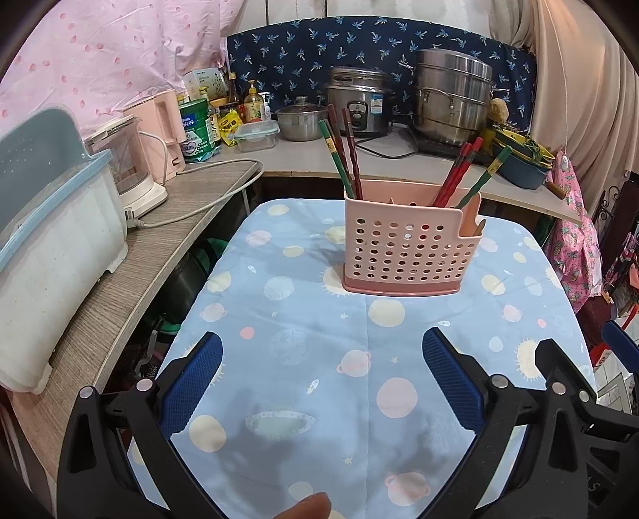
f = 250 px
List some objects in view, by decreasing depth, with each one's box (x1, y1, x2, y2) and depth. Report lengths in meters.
- stainless steel pot: [276, 96, 327, 141], 0.731 m
- clear plastic food container: [233, 120, 280, 153], 0.682 m
- metal steamer pot: [326, 67, 394, 137], 0.679 m
- green can: [179, 99, 216, 162], 0.664 m
- metal steamer pot: [400, 49, 495, 146], 0.527 m
- pink plastic utensil holder: [343, 180, 482, 296], 0.287 m
- red chopstick: [433, 143, 471, 207], 0.256 m
- red chopstick: [438, 137, 483, 207], 0.250 m
- red chopstick: [327, 104, 353, 186], 0.245 m
- green chopstick: [455, 146, 512, 209], 0.195 m

